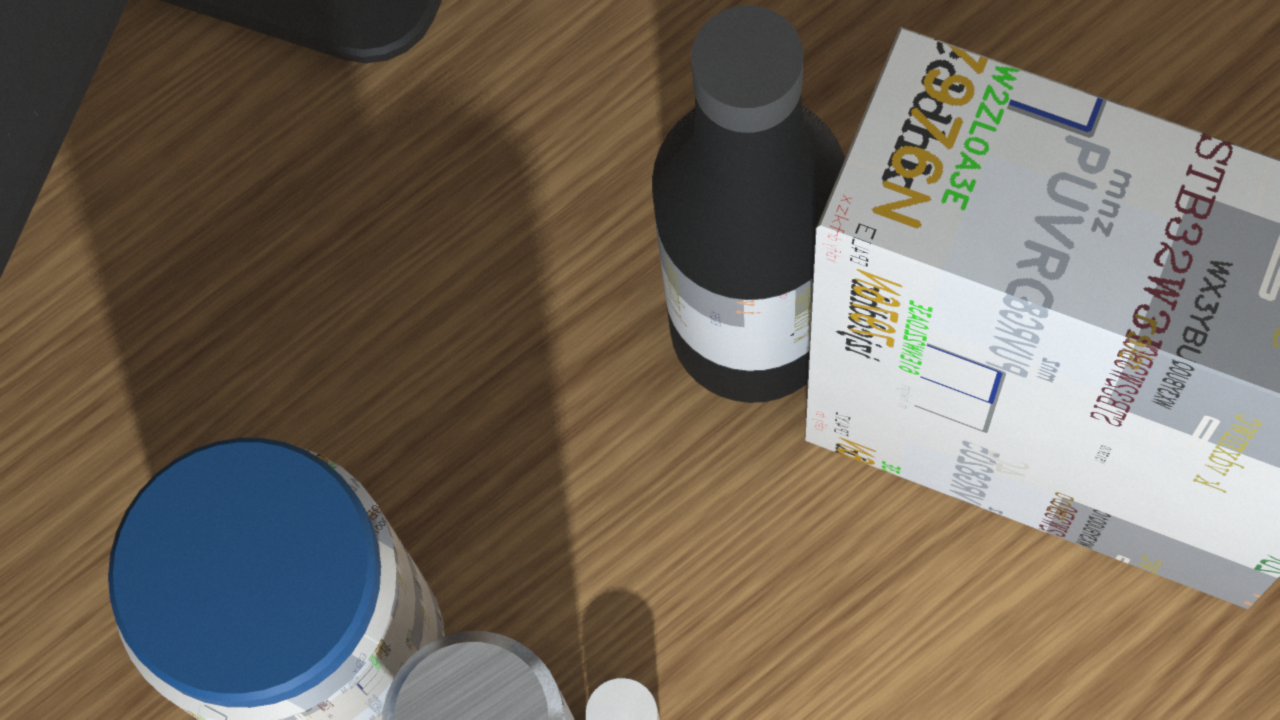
range offset the point at (422, 557) behind the bottle at (744, 209) = 0.15 m
range offset the point at (232, 385) behind the jar at (266, 587) = 0.17 m
range offset the point at (801, 608) behind the point at (1131, 413) = 0.15 m
